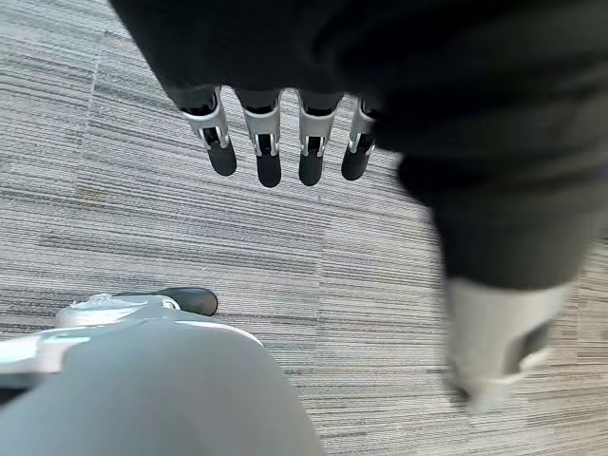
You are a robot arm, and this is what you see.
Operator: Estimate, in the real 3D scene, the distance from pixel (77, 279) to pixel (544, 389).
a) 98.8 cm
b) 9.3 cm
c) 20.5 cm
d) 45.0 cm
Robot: a)
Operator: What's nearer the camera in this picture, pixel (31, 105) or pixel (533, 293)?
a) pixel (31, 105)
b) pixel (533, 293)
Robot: b)
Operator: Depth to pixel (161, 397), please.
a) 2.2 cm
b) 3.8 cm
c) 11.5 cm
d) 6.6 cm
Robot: c)
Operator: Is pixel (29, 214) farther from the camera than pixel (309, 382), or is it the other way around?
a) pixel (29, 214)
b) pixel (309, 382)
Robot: b)
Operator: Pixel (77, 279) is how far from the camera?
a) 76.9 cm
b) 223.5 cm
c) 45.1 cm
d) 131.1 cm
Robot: c)
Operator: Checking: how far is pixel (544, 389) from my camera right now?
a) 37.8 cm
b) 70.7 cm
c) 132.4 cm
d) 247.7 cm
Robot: b)
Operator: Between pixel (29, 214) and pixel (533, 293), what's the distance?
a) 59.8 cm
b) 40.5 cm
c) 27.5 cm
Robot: a)
